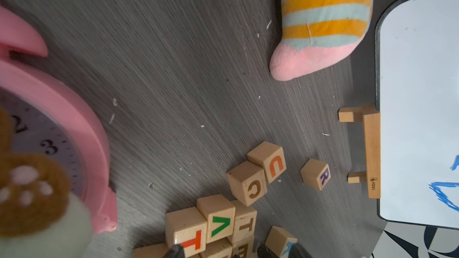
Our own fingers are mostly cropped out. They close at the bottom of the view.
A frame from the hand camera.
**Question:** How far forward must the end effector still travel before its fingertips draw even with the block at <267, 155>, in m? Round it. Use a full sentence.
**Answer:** For the fingertips to be even with the block at <267, 155>, the arm must advance 0.10 metres.

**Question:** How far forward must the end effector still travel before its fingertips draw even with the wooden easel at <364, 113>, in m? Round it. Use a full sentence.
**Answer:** For the fingertips to be even with the wooden easel at <364, 113>, the arm must advance 0.19 metres.

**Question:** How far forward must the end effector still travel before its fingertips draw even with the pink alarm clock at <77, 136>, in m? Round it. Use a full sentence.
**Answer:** For the fingertips to be even with the pink alarm clock at <77, 136>, the arm must advance 0.02 metres.

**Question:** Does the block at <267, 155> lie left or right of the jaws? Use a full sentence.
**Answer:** The side of the gripper that the block at <267, 155> is on is the right.

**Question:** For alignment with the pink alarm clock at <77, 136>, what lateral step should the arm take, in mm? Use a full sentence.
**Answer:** Measured sideways from the fingers, the position of the pink alarm clock at <77, 136> is 76 millimetres to the left.

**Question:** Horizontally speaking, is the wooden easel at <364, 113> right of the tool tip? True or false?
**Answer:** true

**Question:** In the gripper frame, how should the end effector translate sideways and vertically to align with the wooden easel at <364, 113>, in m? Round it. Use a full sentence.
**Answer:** To center the wooden easel at <364, 113> on the tool axis, the gripper moves 0.19 metres to the right and 0.02 metres up.

